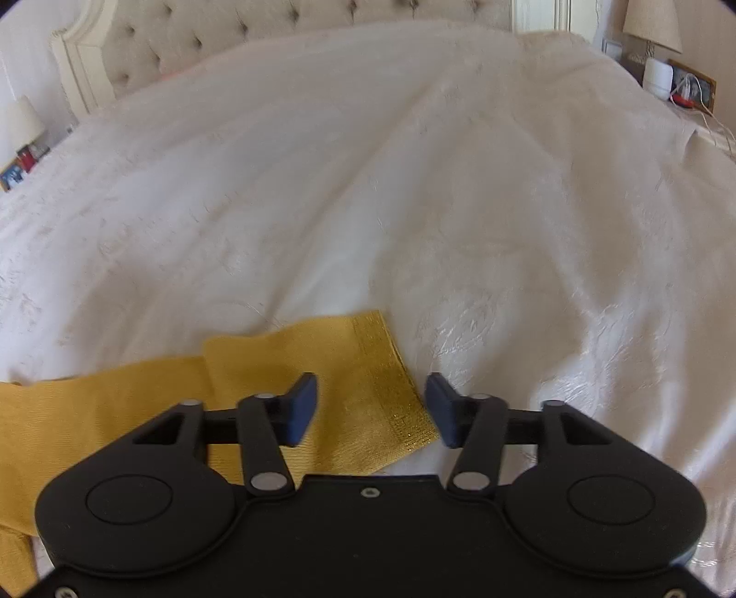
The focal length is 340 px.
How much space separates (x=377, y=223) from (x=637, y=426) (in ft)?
0.661

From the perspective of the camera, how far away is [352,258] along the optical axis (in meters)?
0.219

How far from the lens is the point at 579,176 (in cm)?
21.5

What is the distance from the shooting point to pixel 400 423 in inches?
5.78

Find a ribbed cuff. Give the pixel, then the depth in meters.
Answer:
(395,395), 0.156 meters

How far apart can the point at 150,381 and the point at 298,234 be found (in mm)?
146

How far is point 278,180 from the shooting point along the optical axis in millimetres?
291

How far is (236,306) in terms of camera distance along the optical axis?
21.4 centimetres

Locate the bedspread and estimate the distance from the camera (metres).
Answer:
(414, 183), 0.252 metres

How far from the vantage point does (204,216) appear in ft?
0.913

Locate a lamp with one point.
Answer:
(652,23)

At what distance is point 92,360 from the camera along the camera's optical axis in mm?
206

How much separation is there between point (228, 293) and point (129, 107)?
28.02 inches

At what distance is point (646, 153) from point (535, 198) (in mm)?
143

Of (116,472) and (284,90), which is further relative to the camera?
(284,90)

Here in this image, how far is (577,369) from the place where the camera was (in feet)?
0.438

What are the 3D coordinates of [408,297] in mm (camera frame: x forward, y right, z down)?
(194, 21, -4)

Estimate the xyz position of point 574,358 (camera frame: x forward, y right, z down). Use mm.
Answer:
(136, 92, 24)

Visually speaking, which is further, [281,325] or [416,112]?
[416,112]

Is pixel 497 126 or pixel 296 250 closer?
pixel 296 250

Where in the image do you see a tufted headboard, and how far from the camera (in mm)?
(229, 36), 692 mm
